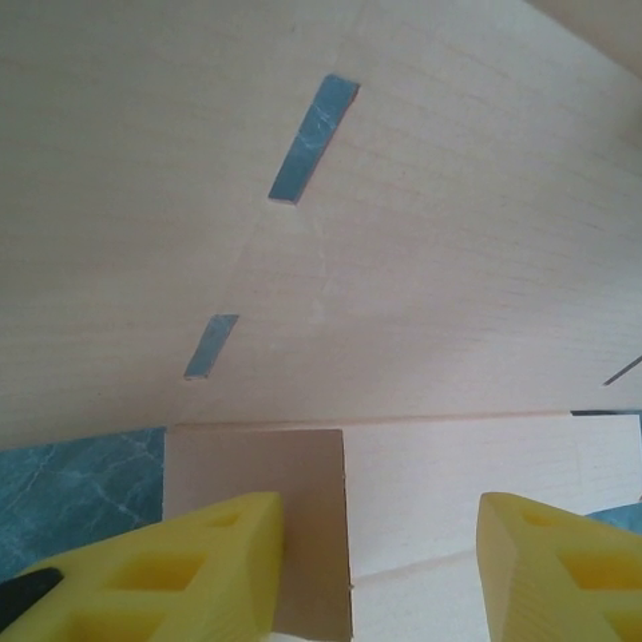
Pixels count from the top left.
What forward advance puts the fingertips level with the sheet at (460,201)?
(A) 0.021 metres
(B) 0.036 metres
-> (A)
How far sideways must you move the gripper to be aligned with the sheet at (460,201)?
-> 0.013 metres to the right
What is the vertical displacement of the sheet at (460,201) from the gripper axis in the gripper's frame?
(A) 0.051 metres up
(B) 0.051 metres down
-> (A)
